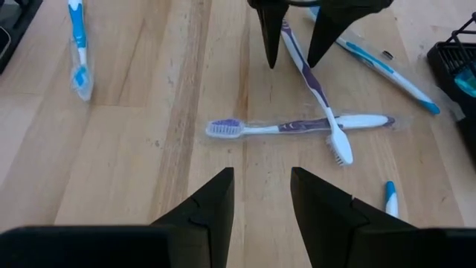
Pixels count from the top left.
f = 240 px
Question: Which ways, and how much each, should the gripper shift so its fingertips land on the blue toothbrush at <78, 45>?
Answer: left: 17.1 centimeters, then up: 5.7 centimeters, then forward: 15.8 centimeters

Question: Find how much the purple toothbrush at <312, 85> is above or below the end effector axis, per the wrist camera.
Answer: up: 1.7 centimeters

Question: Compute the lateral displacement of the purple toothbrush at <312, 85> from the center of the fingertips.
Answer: right: 6.5 centimeters

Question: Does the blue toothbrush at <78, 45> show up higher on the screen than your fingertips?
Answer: yes

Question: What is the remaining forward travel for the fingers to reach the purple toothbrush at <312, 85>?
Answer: ~15.6 centimeters

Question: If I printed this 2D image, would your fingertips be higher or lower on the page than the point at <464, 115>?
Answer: lower

